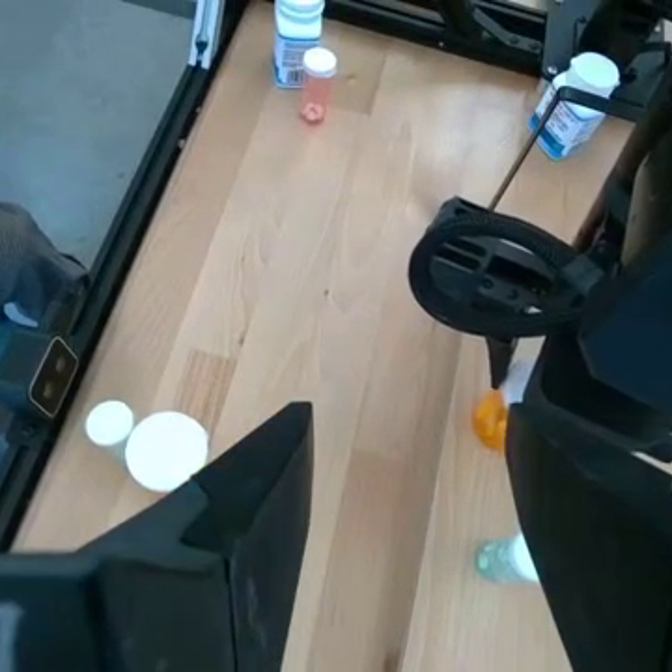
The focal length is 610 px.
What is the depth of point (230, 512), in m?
0.07
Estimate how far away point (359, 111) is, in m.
0.56
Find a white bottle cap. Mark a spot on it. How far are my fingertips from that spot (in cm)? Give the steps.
Where the fingertips would meet: pixel (408, 435), depth ≈ 10.9 cm
White bottle cap: pixel (168, 439), depth ≈ 34.5 cm
Forward = object depth − fingertip depth = 34.5 − 10.9 = 23.6 cm
Right of the fingertips ≈ -11.3 cm
Down from the fingertips ≈ 4.3 cm
Total distance = √(forward² + right² + down²) = √(23.6² + (-11.3)² + 4.3²) = 26.5 cm
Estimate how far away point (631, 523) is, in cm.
6.7
